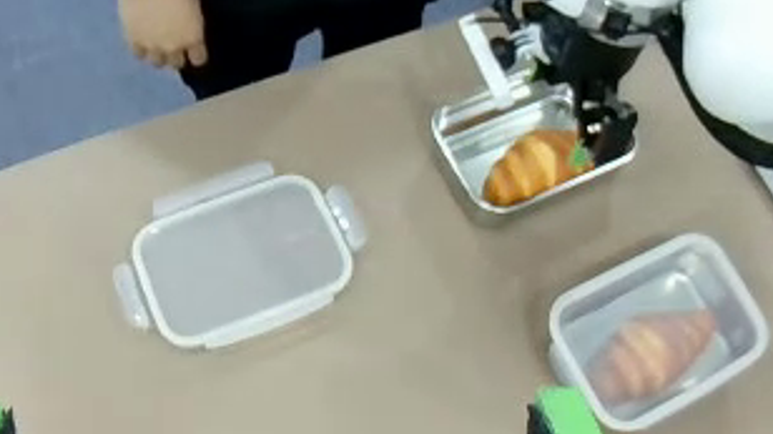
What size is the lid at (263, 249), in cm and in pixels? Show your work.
Actual span ≈ 19.5 cm
Edges: (144, 293), (342, 220)
Span in pixels = √((342 - 144)² + (293 - 220)²) = 211 px
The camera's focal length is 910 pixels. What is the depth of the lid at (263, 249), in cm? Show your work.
Depth = focal length · actual span / span in pixels = 910 · 19.5 / 211 = 84.1 cm
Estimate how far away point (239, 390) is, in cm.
77.9
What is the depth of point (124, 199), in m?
0.874
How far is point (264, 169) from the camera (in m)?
0.877
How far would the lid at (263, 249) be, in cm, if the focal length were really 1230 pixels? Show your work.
Depth = focal length · actual span / span in pixels = 1230 · 19.5 / 211 = 113.7 cm
